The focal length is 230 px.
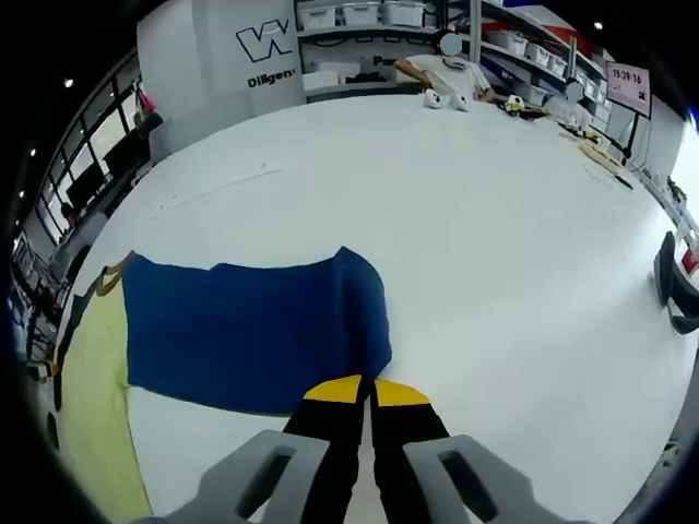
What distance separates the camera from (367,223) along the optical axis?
0.691ft

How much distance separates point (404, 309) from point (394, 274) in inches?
1.19

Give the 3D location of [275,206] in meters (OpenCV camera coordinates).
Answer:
(-0.098, -0.076, 0.243)

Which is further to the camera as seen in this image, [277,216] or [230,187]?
[230,187]

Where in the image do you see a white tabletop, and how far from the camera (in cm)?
[492, 218], 20.7 cm

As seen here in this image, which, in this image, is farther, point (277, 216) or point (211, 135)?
point (211, 135)

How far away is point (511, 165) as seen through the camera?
28.7 cm

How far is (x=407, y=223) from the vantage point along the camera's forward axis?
20.7 centimetres

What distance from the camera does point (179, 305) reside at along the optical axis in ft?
0.526

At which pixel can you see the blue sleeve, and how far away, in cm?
(251, 329), 14.2 cm

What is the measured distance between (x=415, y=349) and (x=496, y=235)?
0.455 feet

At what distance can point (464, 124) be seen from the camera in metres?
0.417

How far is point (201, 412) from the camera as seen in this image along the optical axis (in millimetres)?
113

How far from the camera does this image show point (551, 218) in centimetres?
20.5

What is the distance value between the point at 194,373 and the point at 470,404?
186 mm

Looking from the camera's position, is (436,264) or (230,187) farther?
(230,187)

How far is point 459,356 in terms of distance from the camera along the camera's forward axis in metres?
0.131

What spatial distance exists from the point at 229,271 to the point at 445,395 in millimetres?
189

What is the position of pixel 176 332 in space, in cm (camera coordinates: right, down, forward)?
(-15.6, 5.0, 14.3)
